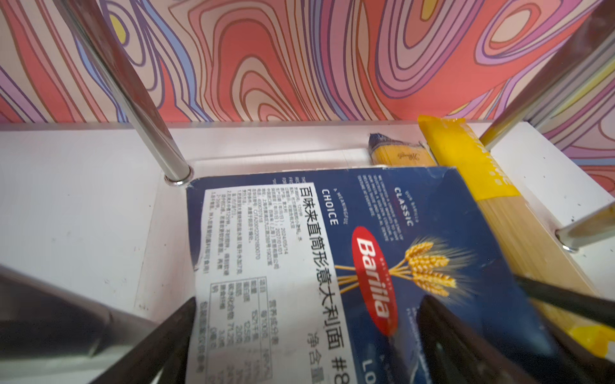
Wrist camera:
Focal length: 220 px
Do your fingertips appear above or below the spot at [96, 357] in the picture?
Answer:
above
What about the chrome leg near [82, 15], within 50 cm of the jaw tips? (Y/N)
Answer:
Y
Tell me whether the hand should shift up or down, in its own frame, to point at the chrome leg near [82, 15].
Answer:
up
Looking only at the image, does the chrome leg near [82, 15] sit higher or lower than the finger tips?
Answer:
higher
